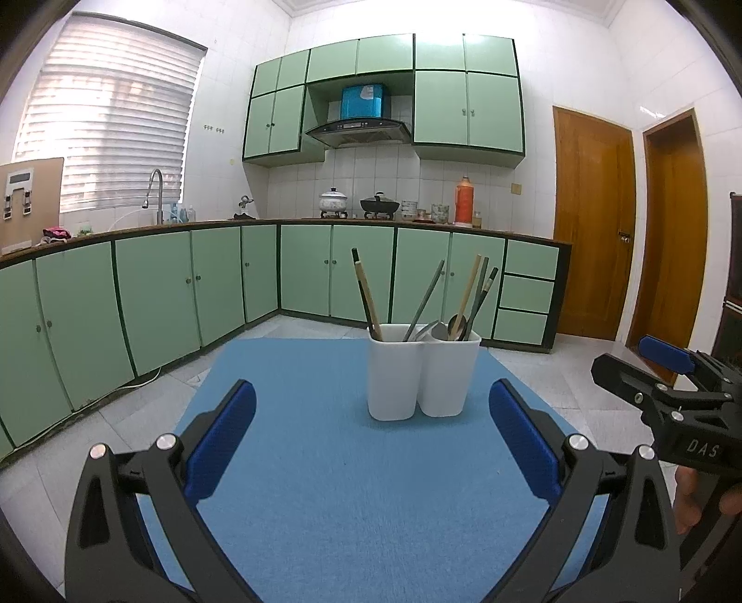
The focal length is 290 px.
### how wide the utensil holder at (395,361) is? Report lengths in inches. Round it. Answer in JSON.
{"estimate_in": 3}

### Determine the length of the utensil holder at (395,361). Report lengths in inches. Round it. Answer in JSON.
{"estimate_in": 5}

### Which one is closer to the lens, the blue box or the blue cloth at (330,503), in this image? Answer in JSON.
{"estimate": "blue cloth"}

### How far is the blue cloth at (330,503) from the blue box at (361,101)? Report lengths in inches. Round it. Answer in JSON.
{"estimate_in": 99}

